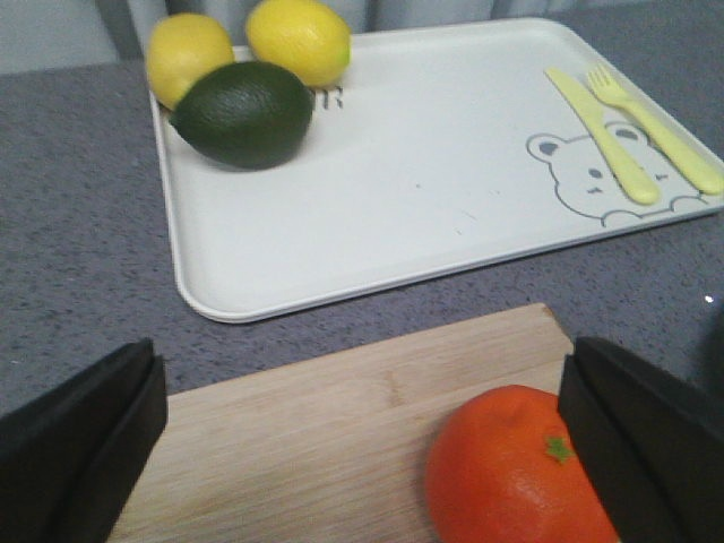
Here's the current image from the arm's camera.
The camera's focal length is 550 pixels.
Measure how much further back pixel column 328, row 358 is relative to pixel column 415, row 494. -> 0.036 meters.
Measure pixel column 328, row 358 to pixel column 464, row 394, straight line. -> 0.067 meters.
If I'm looking through this camera, how far away is pixel column 654, row 266? -> 0.347 meters.
What's the 3D distance pixel column 24, row 342 to pixel column 121, row 436? -> 0.238 meters.
Along the viewing direction, how far away is pixel column 68, row 371? -> 0.271 meters.
